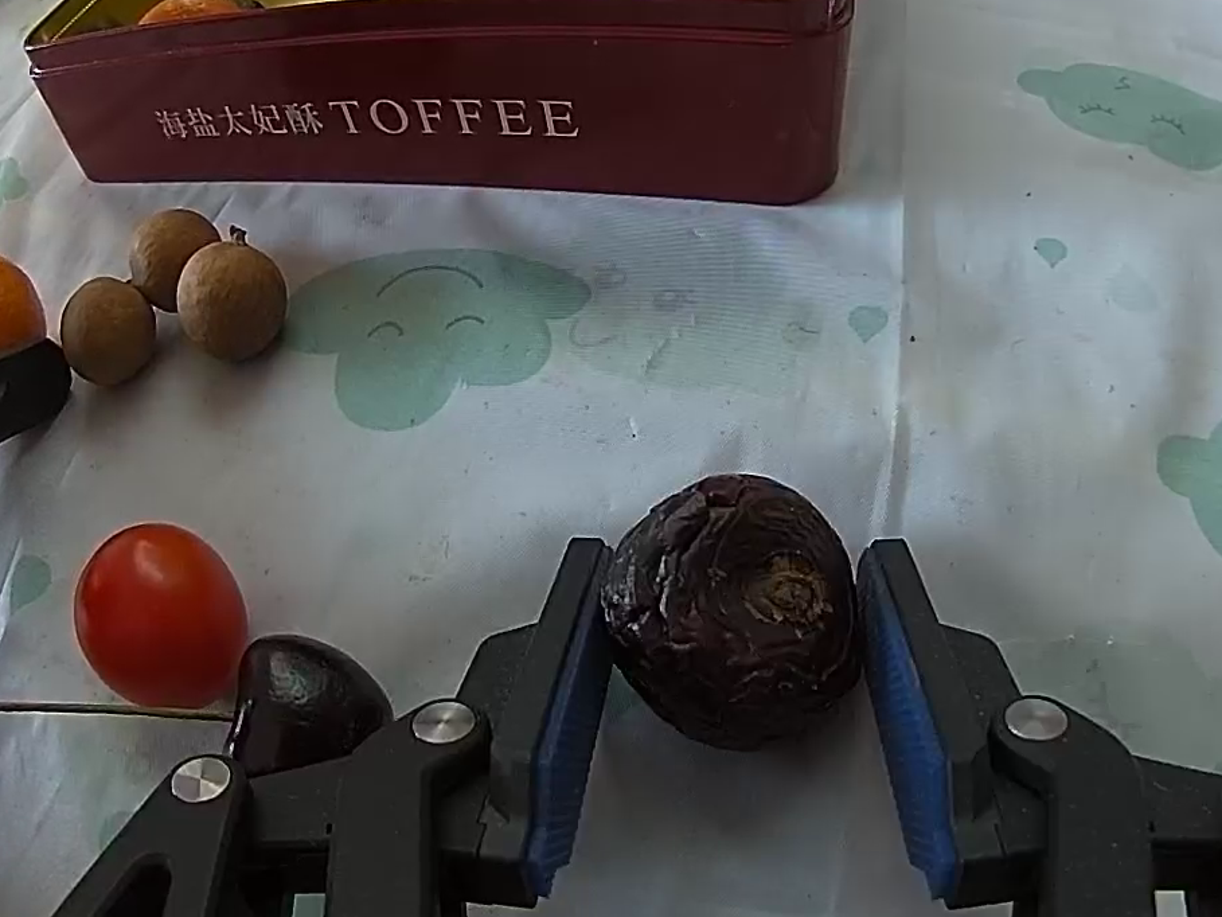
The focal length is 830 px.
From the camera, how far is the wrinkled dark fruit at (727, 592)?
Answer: 0.103 m
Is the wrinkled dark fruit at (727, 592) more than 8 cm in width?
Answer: no
